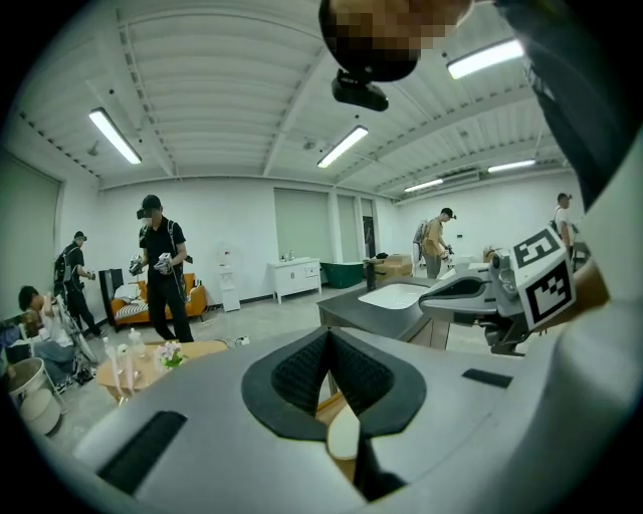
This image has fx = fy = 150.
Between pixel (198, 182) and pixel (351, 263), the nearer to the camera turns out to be pixel (198, 182).
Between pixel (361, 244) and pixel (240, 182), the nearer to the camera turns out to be pixel (240, 182).
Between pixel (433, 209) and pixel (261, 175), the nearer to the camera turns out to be pixel (261, 175).
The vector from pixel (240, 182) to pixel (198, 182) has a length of 0.85 meters.
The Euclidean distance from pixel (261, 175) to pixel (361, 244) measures 3.23 meters.
